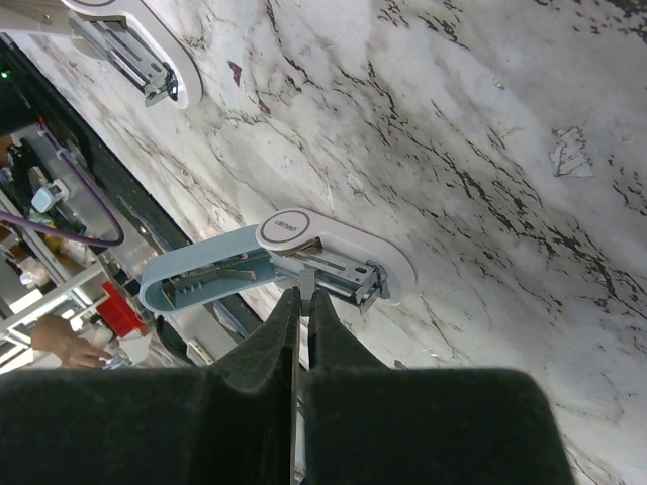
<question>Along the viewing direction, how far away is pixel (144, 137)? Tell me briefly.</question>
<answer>The camera sees pixel (144, 137) at a depth of 10.3 inches.</answer>
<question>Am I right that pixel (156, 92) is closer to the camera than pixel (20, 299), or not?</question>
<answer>Yes.</answer>
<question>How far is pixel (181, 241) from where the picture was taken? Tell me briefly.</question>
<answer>The depth of pixel (181, 241) is 14.3 inches.</answer>
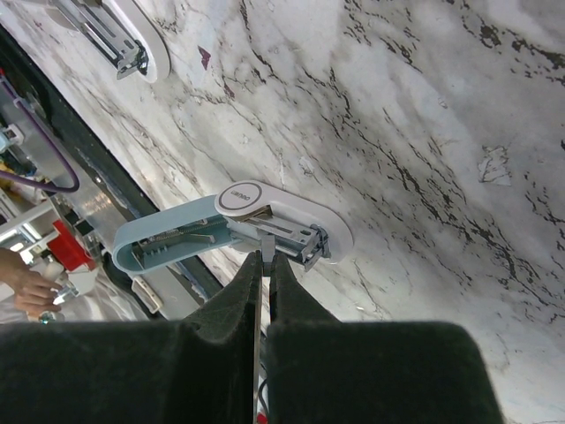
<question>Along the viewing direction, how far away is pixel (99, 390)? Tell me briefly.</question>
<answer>The camera sees pixel (99, 390) at a depth of 1.1 inches.</answer>
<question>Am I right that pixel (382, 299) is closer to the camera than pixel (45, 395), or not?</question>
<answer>No.</answer>
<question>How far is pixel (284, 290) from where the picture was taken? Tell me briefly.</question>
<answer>The depth of pixel (284, 290) is 3.9 inches.</answer>
